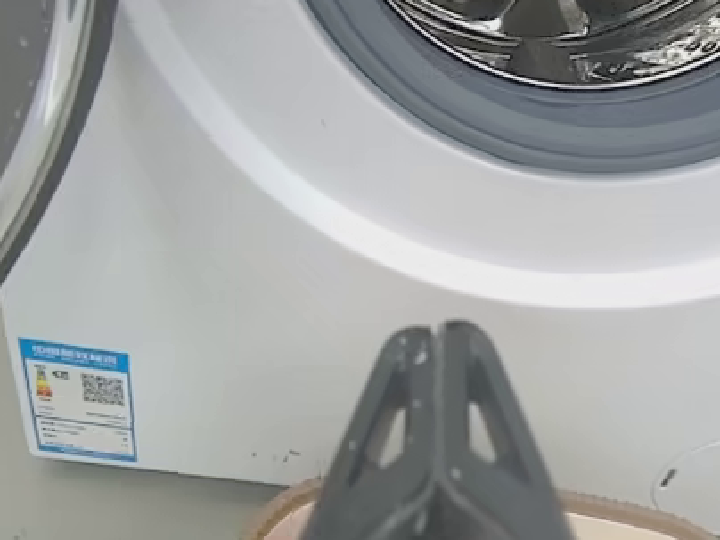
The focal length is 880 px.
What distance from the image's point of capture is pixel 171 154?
18.78 inches

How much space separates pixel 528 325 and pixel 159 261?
0.723 feet

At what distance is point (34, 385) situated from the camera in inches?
23.71

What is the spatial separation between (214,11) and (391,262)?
0.16 metres

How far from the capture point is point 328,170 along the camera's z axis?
493mm

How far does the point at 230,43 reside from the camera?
0.46m

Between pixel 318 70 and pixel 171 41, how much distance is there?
0.242 feet

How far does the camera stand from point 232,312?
21.37 inches

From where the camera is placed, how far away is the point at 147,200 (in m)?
0.50

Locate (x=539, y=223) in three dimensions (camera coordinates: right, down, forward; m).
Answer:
(0.103, -0.027, 0.499)

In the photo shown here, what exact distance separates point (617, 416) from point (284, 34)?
1.056ft

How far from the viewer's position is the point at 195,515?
25.68 inches

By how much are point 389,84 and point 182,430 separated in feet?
0.96

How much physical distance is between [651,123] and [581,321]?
12.6 cm

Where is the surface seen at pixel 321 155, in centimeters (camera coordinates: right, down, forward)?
(-2.1, -6.3, 48.9)

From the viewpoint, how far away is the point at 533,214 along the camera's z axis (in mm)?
495

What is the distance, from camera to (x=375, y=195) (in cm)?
49.9

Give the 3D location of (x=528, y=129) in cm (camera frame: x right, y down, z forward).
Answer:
(9.1, -7.6, 46.9)
